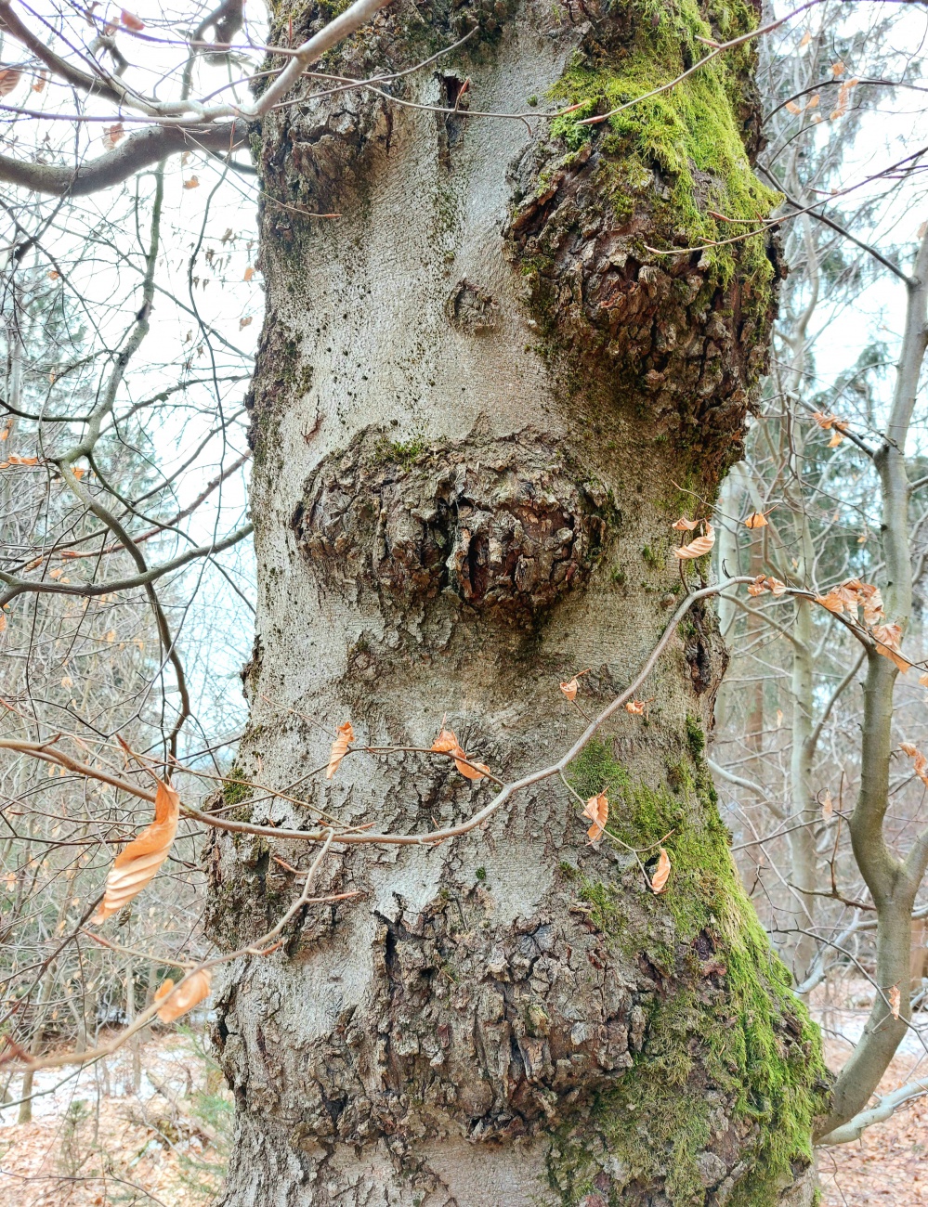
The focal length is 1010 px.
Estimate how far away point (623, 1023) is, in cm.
70.9
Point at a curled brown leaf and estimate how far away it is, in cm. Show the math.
Position in the image: (141, 856)
Opposite edges: (98, 925), (176, 793)
Apparent size = √((176 − 98)² + (925 − 793)²) = 153 px
Real size ≈ 7.7 cm
Depth = focal length × real size ÷ apparent size = 1010 × 7.7 ÷ 153 = 50.8 cm
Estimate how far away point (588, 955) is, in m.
0.717
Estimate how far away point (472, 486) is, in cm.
76.5
